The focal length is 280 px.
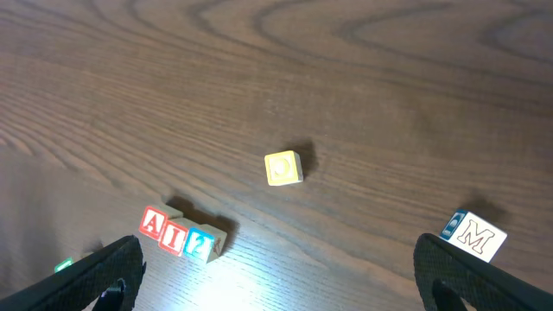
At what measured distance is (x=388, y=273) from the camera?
260 mm

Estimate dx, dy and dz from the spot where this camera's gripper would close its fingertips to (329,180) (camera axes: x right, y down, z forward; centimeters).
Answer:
(5.7, -0.8, 19.2)

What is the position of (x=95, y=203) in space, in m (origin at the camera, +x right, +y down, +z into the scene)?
(-0.236, 0.065, 0.368)

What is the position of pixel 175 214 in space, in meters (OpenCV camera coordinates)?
(-0.112, 0.069, 0.318)

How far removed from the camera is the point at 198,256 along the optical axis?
28.3 centimetres

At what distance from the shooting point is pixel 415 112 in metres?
0.272

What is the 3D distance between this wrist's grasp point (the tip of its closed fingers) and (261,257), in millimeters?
215

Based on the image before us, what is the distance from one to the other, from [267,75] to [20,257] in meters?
0.430

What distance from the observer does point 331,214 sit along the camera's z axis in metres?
0.281

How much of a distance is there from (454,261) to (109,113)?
16.55 inches

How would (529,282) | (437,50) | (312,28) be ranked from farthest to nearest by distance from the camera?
(312,28)
(437,50)
(529,282)

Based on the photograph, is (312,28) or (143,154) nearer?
(312,28)

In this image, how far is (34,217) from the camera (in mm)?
396

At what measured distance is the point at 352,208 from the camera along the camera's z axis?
0.907ft

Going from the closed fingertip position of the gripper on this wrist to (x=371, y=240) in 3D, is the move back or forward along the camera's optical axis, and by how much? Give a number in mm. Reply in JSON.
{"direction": "forward", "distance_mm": 173}

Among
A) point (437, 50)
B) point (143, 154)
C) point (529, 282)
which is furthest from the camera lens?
point (143, 154)

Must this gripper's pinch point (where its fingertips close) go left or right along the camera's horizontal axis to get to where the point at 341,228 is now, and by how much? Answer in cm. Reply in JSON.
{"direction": "right", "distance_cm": 6.7}

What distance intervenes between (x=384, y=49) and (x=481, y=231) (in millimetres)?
189

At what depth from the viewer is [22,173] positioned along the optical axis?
41.4cm

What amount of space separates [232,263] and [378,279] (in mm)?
150

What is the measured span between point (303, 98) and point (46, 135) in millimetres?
386

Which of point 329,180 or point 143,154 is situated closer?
point 329,180

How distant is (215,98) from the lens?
337 millimetres

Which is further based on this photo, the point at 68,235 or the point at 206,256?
the point at 68,235

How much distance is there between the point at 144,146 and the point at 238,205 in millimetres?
150

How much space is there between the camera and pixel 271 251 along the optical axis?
0.293 metres

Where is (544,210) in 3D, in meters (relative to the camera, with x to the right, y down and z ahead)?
(0.227, 0.047, 0.233)
